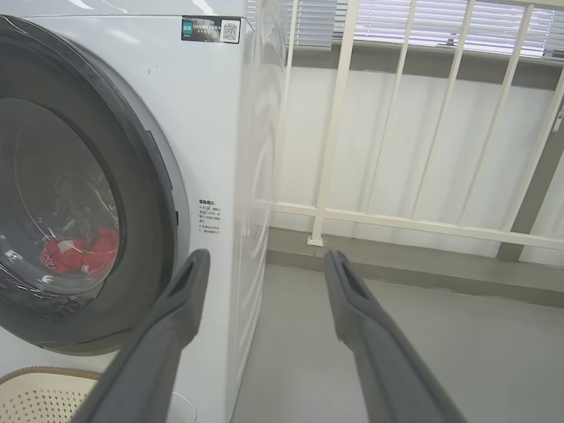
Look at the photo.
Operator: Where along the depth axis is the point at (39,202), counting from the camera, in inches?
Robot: Approx. 19.5 inches.
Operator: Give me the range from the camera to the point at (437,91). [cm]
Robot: Approx. 127.3 centimetres.
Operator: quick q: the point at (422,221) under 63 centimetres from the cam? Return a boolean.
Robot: False
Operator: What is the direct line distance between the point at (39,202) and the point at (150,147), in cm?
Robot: Approx. 35.4 centimetres.
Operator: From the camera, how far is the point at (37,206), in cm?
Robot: Approx. 50.0 centimetres.
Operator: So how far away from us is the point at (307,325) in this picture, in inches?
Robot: Approx. 36.0 inches.
